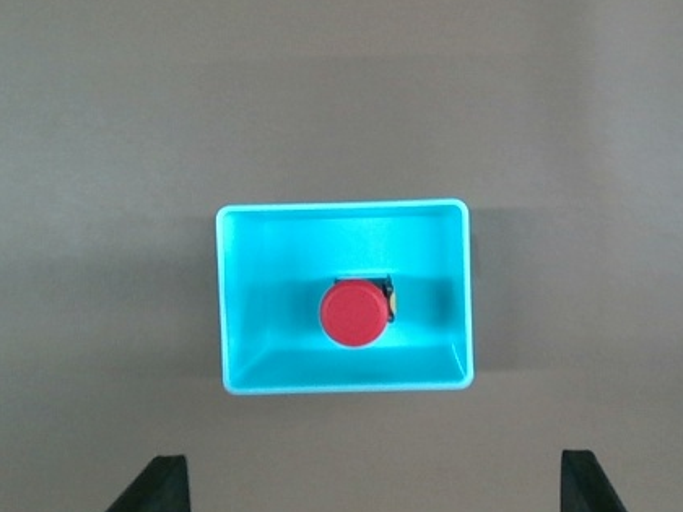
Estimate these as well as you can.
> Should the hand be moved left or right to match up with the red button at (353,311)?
left
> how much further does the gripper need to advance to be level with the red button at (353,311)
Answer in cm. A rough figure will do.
19
